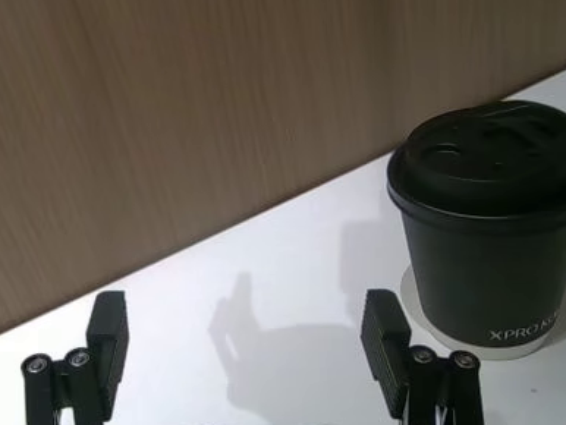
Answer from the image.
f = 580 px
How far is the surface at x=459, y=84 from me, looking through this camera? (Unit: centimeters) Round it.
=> 51 cm.
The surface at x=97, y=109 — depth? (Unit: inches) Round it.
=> 14 in.
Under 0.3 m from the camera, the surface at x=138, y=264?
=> No.
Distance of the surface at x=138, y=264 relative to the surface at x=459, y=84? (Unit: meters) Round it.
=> 0.31 m.
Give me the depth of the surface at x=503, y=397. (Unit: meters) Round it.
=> 0.28 m.
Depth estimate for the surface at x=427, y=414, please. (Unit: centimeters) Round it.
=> 15 cm.
